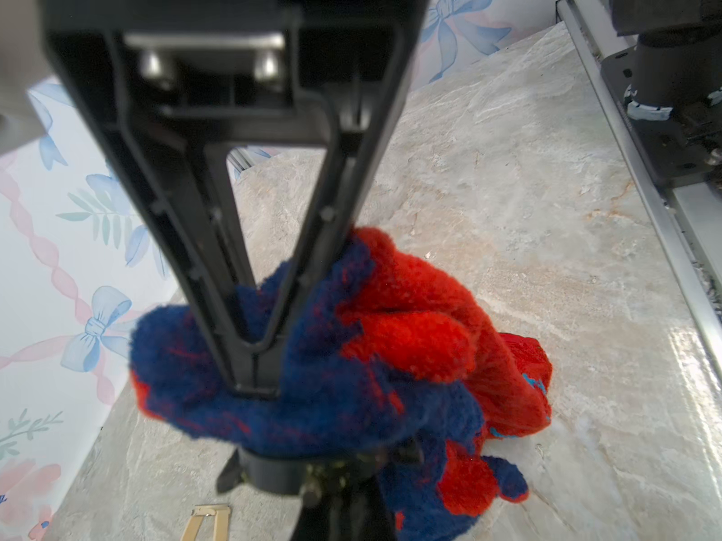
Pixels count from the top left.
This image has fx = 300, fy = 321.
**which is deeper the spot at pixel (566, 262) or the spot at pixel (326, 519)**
The spot at pixel (566, 262).

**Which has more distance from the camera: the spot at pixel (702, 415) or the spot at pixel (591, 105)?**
The spot at pixel (591, 105).

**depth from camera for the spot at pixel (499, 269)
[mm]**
293 mm.

